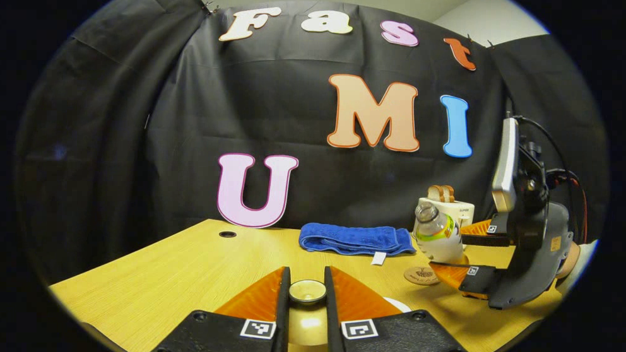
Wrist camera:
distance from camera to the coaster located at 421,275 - 34cm
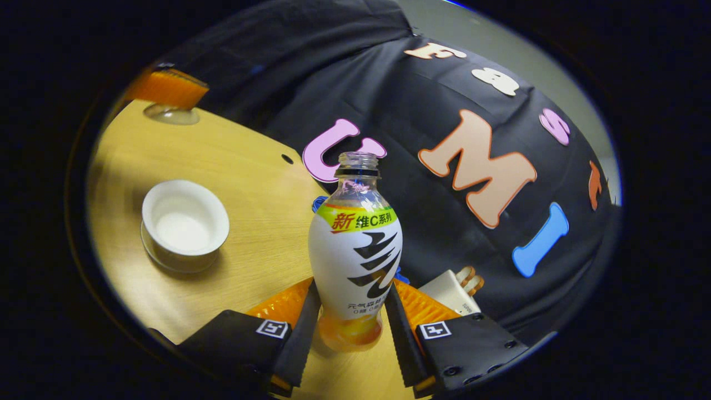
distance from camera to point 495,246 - 43cm
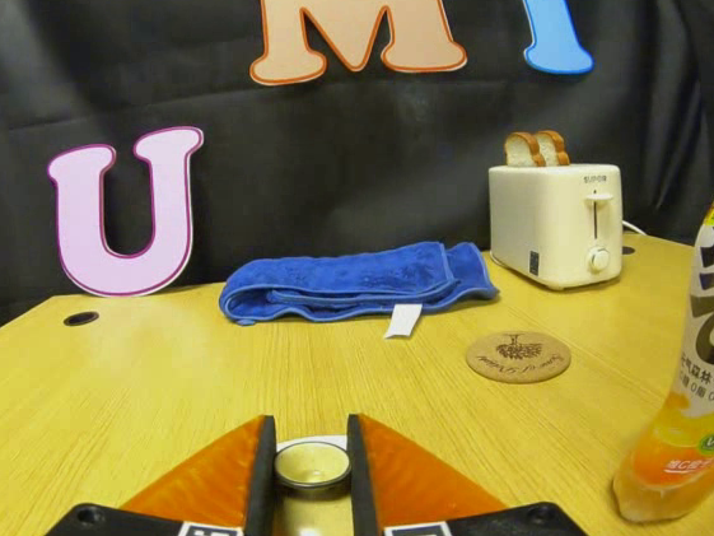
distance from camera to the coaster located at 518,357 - 32cm
